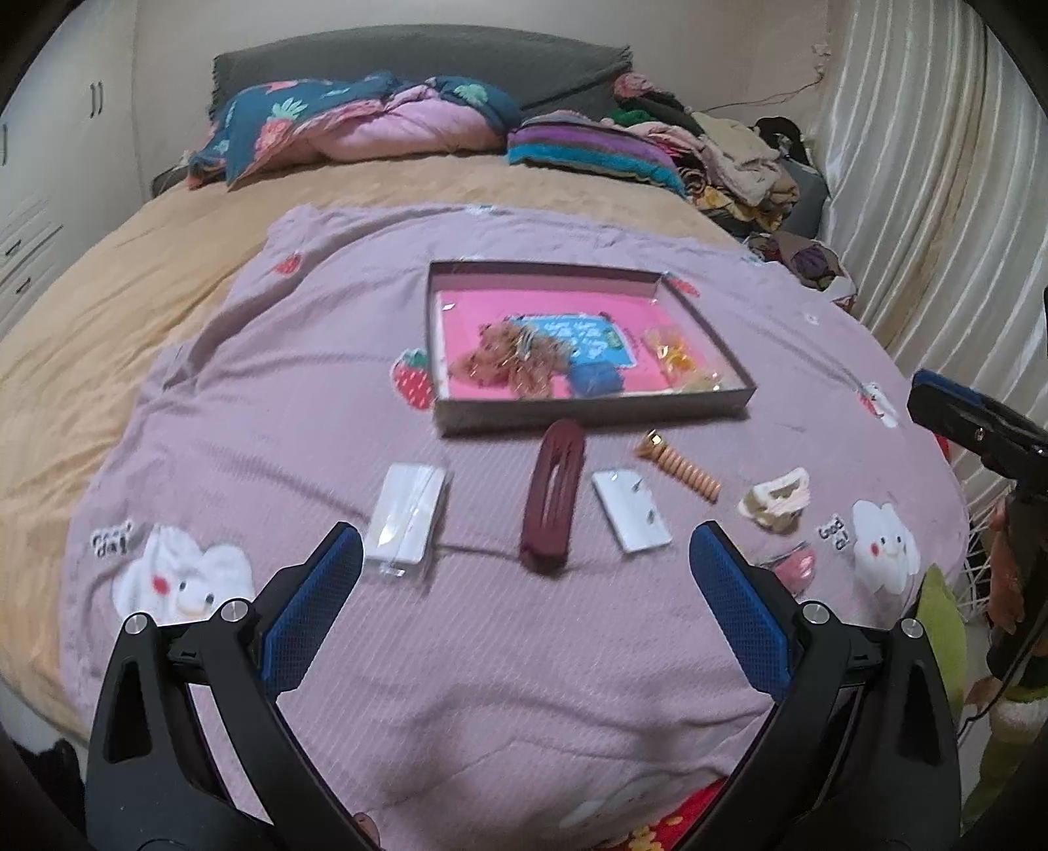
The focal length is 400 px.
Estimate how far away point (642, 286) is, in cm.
50.3
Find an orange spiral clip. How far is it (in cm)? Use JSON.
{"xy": [682, 467], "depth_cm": 29.7}
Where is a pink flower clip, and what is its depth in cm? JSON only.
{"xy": [796, 567], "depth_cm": 23.0}
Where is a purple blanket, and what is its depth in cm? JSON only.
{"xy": [459, 688], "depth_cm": 18.0}
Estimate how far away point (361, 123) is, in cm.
90.8
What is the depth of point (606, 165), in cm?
107.8
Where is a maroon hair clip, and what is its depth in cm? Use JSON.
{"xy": [554, 497], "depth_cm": 26.6}
